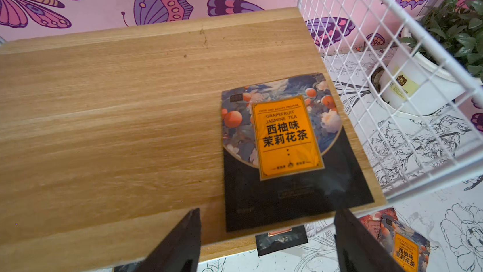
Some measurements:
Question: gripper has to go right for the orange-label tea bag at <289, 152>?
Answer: Yes.

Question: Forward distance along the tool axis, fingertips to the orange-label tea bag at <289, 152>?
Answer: Approx. 1.3 inches.

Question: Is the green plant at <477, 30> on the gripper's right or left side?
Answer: Right.

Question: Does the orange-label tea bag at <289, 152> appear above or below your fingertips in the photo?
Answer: Above.

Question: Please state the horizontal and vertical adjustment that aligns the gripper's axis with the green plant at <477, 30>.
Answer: 12.5 inches to the right / 2.3 inches up.

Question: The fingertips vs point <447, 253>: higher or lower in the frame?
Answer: Higher.

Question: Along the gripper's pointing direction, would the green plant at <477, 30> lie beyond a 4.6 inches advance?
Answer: Yes.

